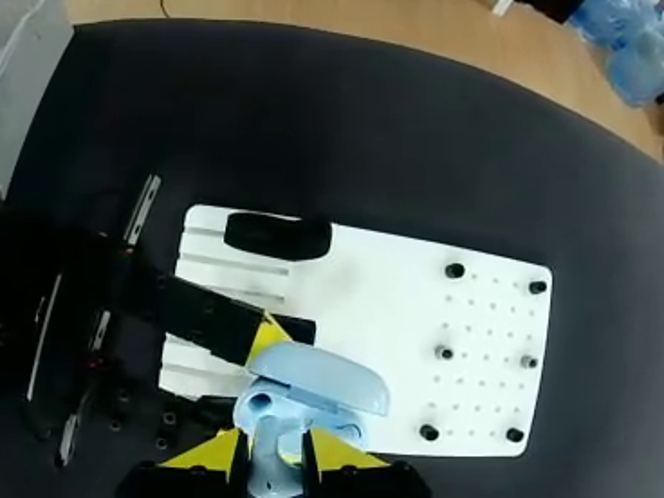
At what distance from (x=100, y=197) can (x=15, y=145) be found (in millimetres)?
116

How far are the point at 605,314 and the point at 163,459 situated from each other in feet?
1.34

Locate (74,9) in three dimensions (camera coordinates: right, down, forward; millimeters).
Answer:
(-1043, -1092, 1128)

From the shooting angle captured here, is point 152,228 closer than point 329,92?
Yes

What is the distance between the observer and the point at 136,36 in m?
0.29

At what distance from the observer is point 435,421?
255 millimetres

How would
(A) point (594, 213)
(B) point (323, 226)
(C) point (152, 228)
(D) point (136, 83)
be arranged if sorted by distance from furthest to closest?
(A) point (594, 213)
(D) point (136, 83)
(C) point (152, 228)
(B) point (323, 226)

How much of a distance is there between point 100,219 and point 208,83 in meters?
0.14

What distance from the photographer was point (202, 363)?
9.53 inches

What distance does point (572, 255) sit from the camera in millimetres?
303

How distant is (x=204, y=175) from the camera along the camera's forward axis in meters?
0.28

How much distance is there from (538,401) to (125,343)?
1.108ft

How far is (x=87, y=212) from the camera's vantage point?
259 millimetres

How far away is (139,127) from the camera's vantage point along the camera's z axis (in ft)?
0.91

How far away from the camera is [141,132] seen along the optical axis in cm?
27.6

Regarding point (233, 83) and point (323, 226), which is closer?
point (323, 226)

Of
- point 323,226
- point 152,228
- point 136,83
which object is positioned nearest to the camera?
point 323,226

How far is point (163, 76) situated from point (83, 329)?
25.3 cm

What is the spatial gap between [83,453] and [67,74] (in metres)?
0.35

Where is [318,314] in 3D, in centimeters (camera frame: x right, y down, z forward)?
(-0.9, 4.5, 25.9)

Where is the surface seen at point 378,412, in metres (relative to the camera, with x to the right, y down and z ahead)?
(0.016, 0.052, 0.115)

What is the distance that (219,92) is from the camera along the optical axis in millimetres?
289
